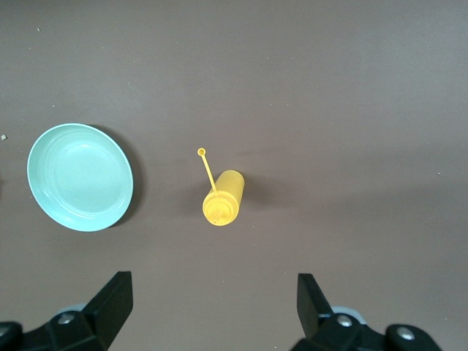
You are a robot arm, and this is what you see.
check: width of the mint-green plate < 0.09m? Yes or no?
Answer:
no
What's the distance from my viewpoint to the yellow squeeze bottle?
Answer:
0.360m
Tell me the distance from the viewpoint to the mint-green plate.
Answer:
0.526m
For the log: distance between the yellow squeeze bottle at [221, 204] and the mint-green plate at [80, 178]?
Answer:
0.321m
